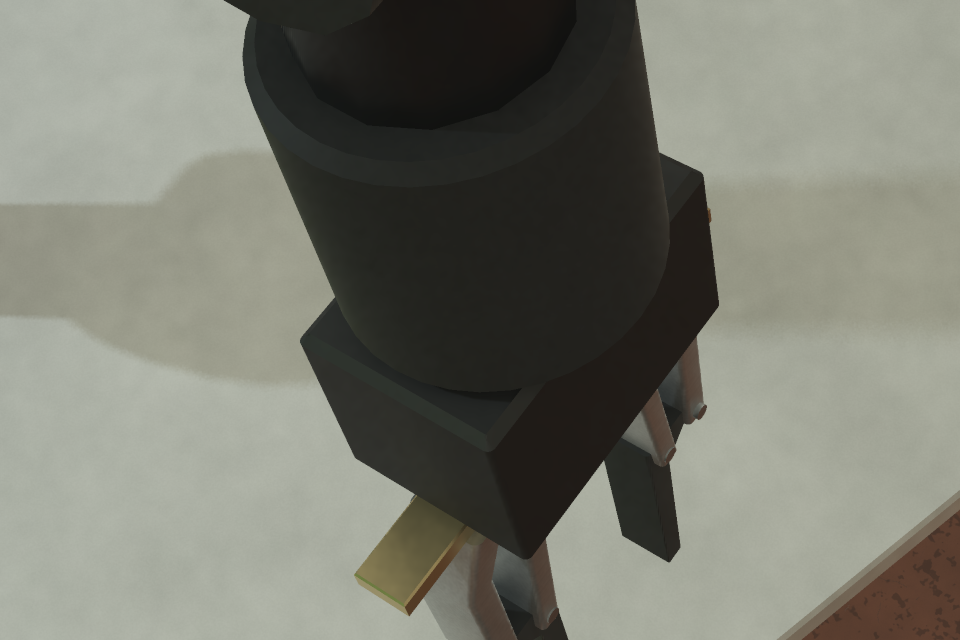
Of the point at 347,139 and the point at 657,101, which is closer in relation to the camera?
the point at 347,139

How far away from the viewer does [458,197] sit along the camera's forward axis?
0.322m

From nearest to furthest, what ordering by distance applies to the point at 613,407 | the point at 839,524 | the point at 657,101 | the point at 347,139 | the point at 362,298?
1. the point at 347,139
2. the point at 362,298
3. the point at 613,407
4. the point at 839,524
5. the point at 657,101

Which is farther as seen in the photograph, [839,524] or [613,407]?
[839,524]

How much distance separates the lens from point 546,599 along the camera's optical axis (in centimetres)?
47.5

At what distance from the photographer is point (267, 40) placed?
33.8 cm

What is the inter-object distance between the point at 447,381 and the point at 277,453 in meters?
0.418

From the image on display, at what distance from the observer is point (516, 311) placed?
353 mm

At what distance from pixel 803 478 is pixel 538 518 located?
0.382 m

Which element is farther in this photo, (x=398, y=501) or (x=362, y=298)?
(x=398, y=501)

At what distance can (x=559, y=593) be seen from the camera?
0.753m

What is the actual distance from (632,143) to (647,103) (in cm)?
1.1

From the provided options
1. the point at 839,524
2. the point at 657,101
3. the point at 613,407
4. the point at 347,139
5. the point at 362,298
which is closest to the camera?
the point at 347,139

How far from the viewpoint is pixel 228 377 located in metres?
0.801

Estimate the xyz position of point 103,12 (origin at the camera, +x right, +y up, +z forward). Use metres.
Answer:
(-0.174, 0.142, 0.888)

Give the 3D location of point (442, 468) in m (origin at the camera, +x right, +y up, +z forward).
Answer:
(-0.008, -0.031, 0.401)

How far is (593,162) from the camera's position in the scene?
13.06 inches

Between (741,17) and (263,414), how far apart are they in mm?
286

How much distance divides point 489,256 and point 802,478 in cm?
46.0

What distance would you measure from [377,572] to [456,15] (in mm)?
162

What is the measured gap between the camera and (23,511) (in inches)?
30.53

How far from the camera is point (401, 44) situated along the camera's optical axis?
303 millimetres

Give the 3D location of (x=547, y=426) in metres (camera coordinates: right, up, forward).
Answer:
(0.014, -0.022, 0.392)
